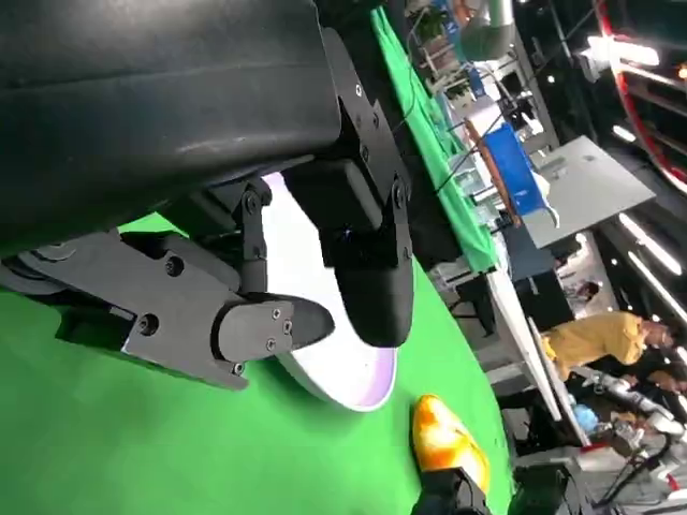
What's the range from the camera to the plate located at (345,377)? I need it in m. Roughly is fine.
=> 0.32
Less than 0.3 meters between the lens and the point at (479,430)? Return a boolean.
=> false
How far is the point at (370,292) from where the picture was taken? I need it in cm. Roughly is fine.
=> 14
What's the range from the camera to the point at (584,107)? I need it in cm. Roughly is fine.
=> 572
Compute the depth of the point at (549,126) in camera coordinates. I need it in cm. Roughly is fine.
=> 590
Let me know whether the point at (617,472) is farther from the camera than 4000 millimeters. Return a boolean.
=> false
